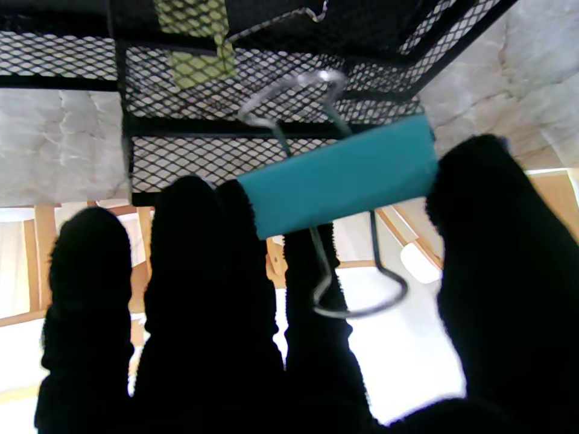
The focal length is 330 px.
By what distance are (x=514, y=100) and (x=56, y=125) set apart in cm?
37.4

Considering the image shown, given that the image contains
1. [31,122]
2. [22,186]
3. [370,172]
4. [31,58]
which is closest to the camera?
[370,172]

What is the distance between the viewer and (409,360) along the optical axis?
31.9cm

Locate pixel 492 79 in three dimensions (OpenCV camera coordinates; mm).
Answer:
(156, -107, 274)

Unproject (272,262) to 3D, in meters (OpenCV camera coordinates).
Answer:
(-0.017, 0.045, 0.328)

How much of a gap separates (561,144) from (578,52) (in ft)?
0.768

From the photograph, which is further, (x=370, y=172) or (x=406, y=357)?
(x=406, y=357)

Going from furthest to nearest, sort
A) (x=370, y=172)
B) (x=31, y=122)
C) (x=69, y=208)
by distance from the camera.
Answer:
(x=69, y=208), (x=31, y=122), (x=370, y=172)

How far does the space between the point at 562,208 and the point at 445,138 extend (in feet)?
1.023

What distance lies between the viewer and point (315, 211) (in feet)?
0.294

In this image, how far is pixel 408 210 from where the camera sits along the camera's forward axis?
433 millimetres

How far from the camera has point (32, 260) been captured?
283 mm

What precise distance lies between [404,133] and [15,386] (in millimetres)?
324

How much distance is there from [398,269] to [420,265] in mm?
29

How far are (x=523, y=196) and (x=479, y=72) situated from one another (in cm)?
24.5

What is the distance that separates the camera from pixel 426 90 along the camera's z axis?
0.266 metres

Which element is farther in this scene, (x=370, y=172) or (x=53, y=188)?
(x=53, y=188)

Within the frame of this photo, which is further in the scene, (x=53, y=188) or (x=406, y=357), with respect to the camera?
(x=406, y=357)

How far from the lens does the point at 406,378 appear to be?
0.309 metres

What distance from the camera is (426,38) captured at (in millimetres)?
117

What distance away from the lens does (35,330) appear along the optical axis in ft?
0.840

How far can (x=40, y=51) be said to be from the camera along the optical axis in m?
0.129

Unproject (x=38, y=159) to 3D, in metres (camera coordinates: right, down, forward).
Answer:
(-0.192, -0.044, 0.232)
